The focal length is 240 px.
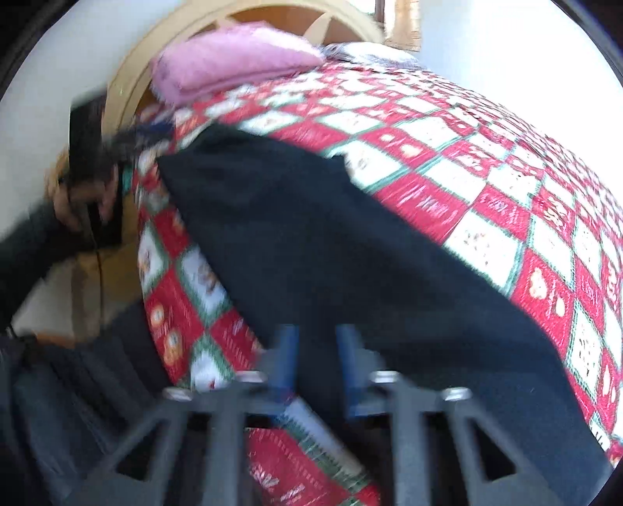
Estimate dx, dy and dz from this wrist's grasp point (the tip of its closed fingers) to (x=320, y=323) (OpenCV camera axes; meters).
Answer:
(0.004, 0.000, 0.030)

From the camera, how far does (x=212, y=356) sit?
16.3cm

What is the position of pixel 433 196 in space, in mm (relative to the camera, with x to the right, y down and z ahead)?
(139, -83, 244)

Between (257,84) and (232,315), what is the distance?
28.23 inches

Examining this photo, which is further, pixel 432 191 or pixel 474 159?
pixel 474 159

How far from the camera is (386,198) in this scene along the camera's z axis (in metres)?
0.234

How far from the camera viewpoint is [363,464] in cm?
11.3

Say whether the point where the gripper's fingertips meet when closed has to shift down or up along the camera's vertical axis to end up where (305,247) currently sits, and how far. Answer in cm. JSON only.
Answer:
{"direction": "up", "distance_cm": 5.3}

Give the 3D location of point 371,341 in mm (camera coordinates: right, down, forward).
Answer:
(38, 47, 148)

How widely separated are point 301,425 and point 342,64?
1272 mm

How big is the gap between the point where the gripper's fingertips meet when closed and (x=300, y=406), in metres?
0.054

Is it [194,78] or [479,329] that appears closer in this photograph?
[479,329]

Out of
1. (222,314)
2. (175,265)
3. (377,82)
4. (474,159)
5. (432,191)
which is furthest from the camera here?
(377,82)

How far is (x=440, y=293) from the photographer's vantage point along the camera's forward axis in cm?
15.7

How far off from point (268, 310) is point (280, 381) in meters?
0.094

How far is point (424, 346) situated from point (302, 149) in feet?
0.750

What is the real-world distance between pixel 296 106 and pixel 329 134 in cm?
15.9

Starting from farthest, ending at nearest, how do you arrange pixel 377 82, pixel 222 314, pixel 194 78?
1. pixel 377 82
2. pixel 194 78
3. pixel 222 314

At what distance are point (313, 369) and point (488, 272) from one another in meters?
0.179

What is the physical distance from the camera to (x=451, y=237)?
0.208 m

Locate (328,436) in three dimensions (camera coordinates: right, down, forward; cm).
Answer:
(1.0, 10.7, 12.7)

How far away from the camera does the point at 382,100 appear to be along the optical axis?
1.508 feet

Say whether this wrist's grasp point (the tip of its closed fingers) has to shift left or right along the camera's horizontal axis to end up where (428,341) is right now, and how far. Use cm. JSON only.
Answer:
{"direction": "right", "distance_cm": 7.6}

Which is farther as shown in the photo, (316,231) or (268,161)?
(268,161)

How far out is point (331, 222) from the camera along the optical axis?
0.195 m

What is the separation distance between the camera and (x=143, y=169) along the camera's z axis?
1.071ft

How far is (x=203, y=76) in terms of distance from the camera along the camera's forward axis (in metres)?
0.455
